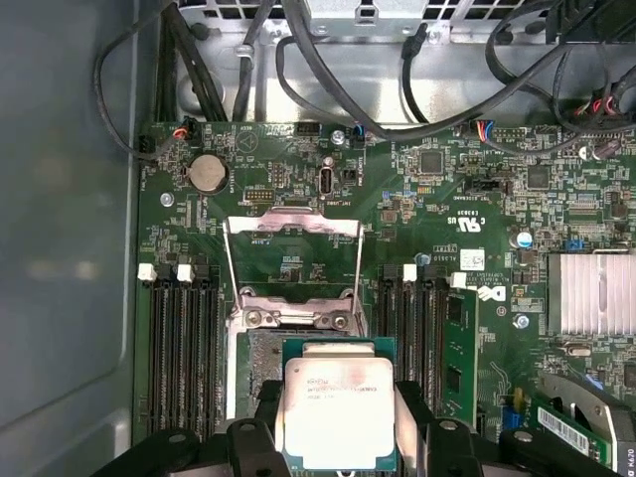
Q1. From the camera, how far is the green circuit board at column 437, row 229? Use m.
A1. 0.215

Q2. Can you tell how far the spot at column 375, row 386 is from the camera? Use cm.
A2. 15.5

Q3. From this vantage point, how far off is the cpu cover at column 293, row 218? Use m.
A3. 0.215

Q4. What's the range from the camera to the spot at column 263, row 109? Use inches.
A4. 9.2

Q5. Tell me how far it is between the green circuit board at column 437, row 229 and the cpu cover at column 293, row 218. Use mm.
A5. 79

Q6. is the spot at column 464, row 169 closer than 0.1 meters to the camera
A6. No.

